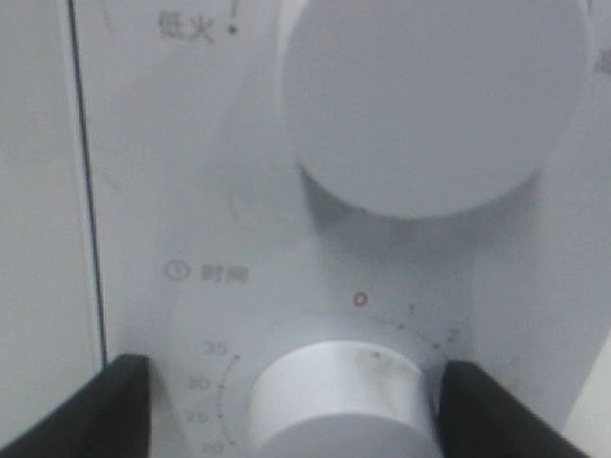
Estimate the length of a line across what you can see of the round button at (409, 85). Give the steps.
Actual size ≈ 3.6 cm
Edges: (279, 85), (586, 85)
Apparent size = 586 - 279 = 307 px
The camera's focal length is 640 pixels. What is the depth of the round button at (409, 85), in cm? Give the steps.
Depth = focal length * actual size / apparent size = 640 * 3.6 / 307 = 7.5 cm
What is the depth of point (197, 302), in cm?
11.2
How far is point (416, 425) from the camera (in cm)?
10.9
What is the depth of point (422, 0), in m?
0.070
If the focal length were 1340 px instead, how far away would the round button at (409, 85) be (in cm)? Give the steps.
Depth = focal length * actual size / apparent size = 1340 * 3.6 / 307 = 15.7 cm
